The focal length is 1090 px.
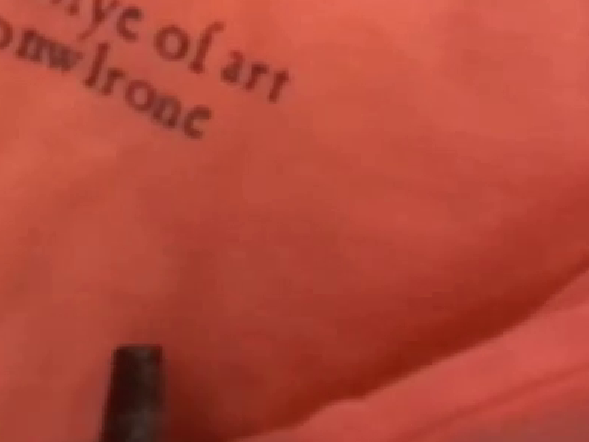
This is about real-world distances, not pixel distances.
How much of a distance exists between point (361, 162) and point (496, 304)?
2.7cm

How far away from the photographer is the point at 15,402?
6.51 inches

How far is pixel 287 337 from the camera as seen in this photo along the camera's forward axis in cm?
16.3

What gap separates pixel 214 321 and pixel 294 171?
0.03 meters

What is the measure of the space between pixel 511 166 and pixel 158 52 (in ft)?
0.17

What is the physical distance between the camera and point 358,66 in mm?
154

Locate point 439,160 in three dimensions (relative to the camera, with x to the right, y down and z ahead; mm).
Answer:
(20, -8, 156)

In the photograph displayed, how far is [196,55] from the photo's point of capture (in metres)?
0.15

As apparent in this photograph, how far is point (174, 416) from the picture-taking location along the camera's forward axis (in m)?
0.16

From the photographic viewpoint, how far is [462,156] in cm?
15.6

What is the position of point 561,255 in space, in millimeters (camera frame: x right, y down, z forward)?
(36, 5, 154)

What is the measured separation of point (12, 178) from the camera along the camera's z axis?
15.7 cm

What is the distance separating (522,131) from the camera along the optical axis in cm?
15.4

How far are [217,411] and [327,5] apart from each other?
6.2 centimetres

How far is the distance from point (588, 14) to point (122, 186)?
0.07 m

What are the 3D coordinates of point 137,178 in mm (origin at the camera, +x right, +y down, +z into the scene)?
(-23, -6, 157)

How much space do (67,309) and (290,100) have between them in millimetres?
46

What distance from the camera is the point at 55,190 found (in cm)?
15.7
